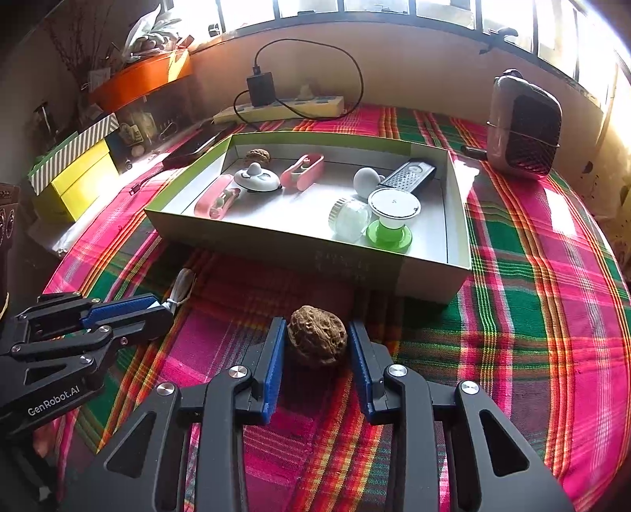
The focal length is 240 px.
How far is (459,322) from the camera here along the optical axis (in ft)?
0.40

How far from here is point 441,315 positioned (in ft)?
0.41

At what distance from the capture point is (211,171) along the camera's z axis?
0.24 meters

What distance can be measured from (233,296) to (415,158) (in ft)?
0.65

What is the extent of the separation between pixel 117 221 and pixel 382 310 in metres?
0.32

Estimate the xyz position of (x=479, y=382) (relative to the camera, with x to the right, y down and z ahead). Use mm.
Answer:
(89, 68, 97)

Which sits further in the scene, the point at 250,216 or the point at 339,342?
the point at 250,216

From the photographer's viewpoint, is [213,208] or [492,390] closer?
[492,390]

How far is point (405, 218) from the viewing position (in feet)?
0.44

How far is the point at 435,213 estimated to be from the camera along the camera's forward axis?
182mm

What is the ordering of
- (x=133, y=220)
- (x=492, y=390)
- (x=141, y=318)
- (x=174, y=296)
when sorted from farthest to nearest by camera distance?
(x=133, y=220)
(x=174, y=296)
(x=141, y=318)
(x=492, y=390)

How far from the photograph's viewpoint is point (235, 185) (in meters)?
0.22

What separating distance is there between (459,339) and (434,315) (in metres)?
0.02

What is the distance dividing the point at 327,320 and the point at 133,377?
135 millimetres

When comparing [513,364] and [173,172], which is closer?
[513,364]

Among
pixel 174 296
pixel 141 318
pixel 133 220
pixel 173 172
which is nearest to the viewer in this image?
pixel 141 318

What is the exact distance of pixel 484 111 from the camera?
355mm

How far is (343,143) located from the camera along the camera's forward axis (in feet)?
0.73

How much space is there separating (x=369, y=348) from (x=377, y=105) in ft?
1.62

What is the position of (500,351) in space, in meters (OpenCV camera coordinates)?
(0.109, 0.055, 0.104)

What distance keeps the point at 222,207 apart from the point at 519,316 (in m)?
0.24

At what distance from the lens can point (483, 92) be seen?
32.5 cm

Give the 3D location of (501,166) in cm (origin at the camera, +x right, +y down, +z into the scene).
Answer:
(23.5, -11.6, 22.7)
